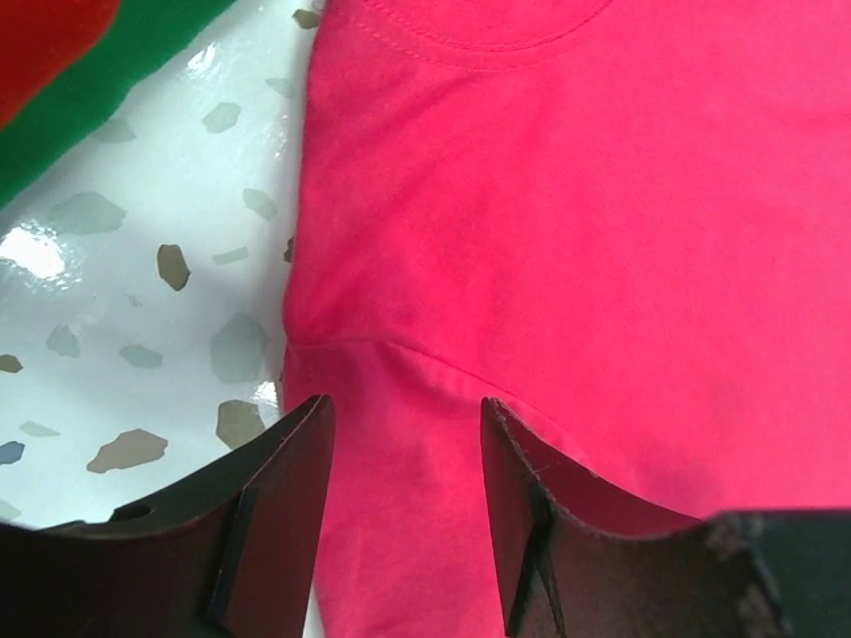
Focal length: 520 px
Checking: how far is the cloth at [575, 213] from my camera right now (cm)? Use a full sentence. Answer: Measured from the camera, the cloth at [575, 213] is 20.8 centimetres away.
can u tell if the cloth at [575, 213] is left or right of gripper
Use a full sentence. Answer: Relative to the end effector, the cloth at [575, 213] falls on the right.
